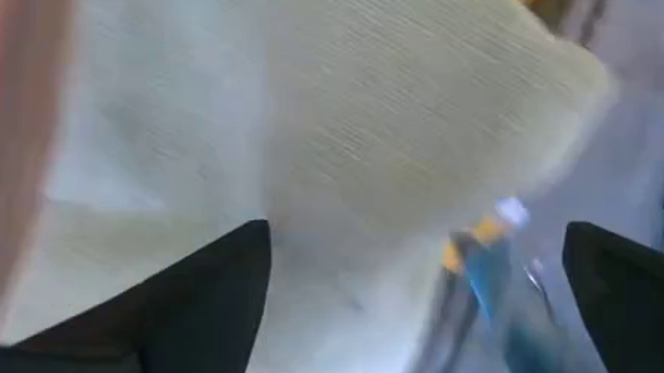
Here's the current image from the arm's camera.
1. closest to cam between the surface at 639,270 and the surface at 508,29? Answer in JSON.
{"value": "surface at 639,270"}
2. Under 20 centimeters from the camera, the sage towel @ 288,122? Answer in JSON.
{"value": true}
3. From this vantage point, how far off is the surface at 195,96 in centimeters? Answer in JSON.
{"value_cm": 12.4}
4. How far is the surface at 333,140 from me, looking through this camera in centimeters? Answer in JSON.
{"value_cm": 12.2}
